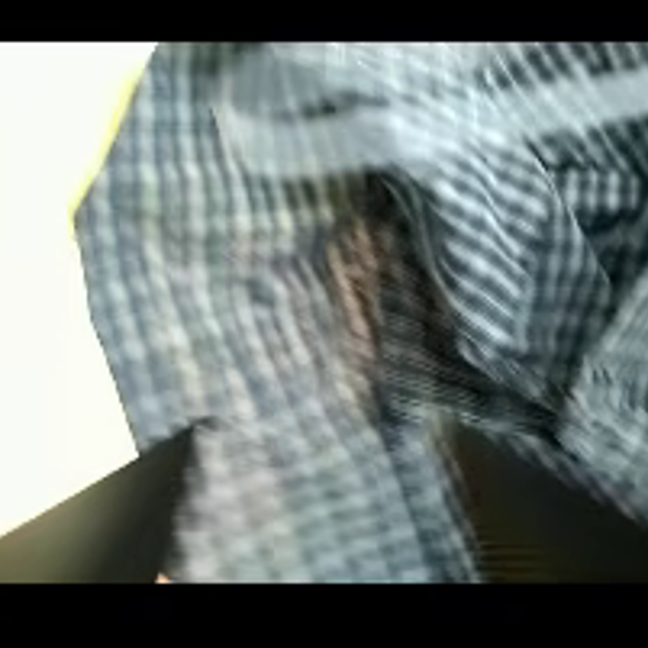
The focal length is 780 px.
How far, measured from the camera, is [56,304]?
337 mm

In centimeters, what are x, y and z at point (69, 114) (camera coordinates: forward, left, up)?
(34.1, 11.3, 9.3)

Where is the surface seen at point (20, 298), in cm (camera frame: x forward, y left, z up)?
(33.3, 13.2, 1.1)

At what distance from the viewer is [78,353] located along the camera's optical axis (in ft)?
1.110

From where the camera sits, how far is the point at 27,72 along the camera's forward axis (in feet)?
1.107

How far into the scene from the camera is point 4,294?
1.085 feet

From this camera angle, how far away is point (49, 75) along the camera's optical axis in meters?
0.340

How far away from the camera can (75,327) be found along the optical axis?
0.338 meters

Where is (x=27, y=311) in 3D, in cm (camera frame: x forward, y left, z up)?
(33.3, 12.9, 0.6)

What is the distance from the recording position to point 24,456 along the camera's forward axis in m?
0.330

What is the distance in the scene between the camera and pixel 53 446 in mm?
333

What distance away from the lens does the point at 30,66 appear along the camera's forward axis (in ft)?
1.109
